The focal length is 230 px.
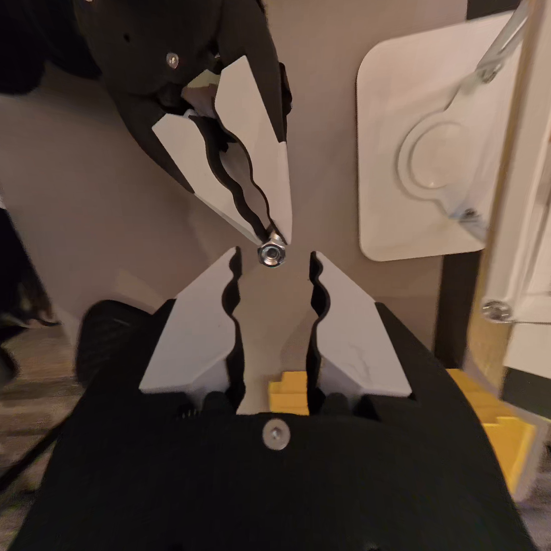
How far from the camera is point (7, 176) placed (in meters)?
0.303

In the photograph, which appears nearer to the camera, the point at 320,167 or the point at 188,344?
the point at 188,344

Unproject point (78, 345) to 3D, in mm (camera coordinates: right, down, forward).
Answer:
(-308, 109, 361)

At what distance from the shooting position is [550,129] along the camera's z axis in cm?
10.0

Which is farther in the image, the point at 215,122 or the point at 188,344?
the point at 215,122

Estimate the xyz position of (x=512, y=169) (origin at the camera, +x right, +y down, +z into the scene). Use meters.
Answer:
(0.113, -0.051, 0.110)

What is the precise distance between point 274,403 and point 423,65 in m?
0.418

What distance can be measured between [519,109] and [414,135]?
6.58 inches

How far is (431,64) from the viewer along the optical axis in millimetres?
233

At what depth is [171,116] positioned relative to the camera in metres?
0.129

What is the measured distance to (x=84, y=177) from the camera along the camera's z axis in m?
0.297

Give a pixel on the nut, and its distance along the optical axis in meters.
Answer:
(271, 254), 0.146 meters

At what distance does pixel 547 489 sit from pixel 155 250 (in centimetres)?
248.8

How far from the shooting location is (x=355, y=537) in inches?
1.47

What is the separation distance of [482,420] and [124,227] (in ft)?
1.626

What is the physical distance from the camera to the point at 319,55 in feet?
0.788

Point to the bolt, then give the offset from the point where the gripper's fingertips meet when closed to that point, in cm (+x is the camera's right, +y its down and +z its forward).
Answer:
(276,238), offset (0.0, -1.1, 0.2)

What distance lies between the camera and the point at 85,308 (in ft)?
1.184

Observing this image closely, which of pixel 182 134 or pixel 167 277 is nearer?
pixel 182 134
